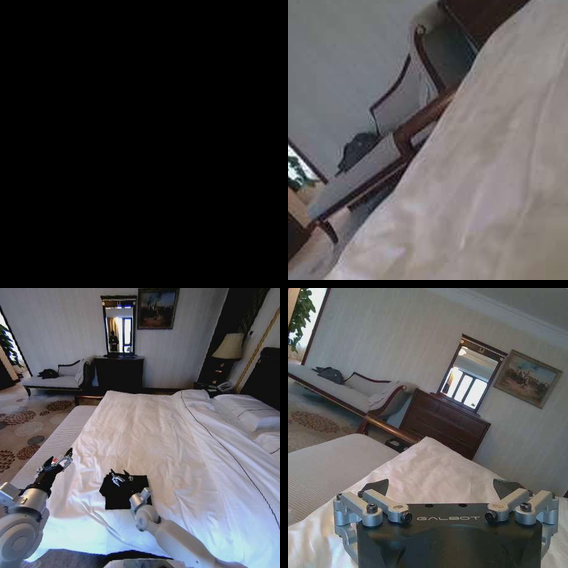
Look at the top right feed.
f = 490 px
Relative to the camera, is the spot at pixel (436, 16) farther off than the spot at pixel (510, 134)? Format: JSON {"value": true}
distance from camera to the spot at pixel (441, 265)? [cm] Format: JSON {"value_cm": 41.5}
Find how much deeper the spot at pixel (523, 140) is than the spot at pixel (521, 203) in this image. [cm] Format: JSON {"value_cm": 10.2}
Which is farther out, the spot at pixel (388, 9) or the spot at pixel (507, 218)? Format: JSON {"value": "spot at pixel (388, 9)"}
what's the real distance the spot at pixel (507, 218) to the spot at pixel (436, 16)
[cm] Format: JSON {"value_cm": 277.8}
